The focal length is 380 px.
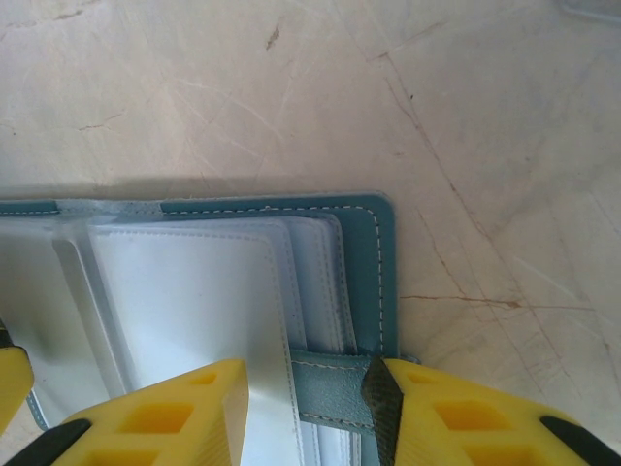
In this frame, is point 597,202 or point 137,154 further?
point 137,154

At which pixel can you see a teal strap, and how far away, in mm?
(330, 388), 97 mm

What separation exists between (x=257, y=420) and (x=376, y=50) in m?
0.099

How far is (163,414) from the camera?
0.230 feet

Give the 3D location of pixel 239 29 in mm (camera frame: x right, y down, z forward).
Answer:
(-14, -44, 82)

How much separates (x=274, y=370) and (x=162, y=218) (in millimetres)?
50

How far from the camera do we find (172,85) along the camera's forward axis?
0.301 ft

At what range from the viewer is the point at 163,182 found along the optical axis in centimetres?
10.2

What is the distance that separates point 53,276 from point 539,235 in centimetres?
13.7

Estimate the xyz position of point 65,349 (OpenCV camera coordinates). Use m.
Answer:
(-0.085, 0.041, 0.134)

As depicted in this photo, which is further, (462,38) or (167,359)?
(167,359)

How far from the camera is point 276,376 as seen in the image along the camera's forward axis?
0.099 m

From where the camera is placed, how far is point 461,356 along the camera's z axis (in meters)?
0.089

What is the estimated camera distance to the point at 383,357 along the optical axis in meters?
0.089

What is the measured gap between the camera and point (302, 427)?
0.343 ft

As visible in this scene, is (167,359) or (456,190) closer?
(456,190)

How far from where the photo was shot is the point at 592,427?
0.275 feet

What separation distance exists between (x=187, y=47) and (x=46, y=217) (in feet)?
0.240
